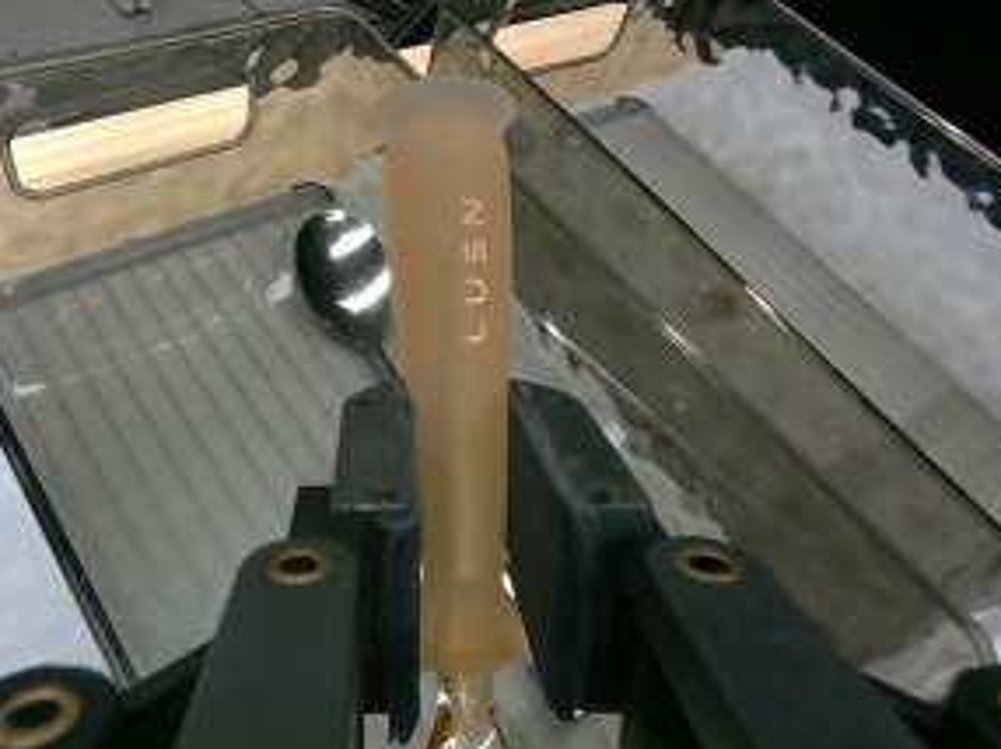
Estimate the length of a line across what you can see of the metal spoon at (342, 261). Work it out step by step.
Physical span ~ 4.8 cm
Edge pixels: (340, 207), (345, 340)
Span in the image = sqrt((345 - 340)**2 + (340 - 207)**2) = 133 px
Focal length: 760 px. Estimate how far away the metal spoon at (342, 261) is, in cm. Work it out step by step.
Depth = focal length * physical span / span in the image = 760 * 4.8 / 133 = 27.4 cm
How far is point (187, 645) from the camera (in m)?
0.20
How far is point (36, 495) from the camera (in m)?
0.14
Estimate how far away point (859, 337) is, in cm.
32.2
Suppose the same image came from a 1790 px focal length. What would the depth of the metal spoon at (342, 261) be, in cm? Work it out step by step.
Depth = focal length * physical span / span in the image = 1790 * 4.8 / 133 = 64.6 cm
